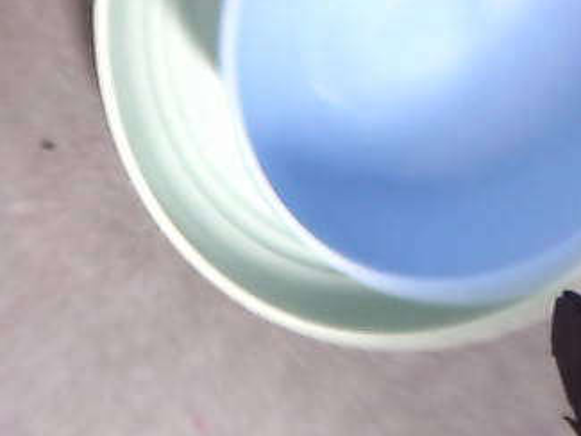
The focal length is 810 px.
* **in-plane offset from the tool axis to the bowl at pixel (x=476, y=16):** Right: 3 inches, then up: 1 inch
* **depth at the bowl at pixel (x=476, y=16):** 10 inches
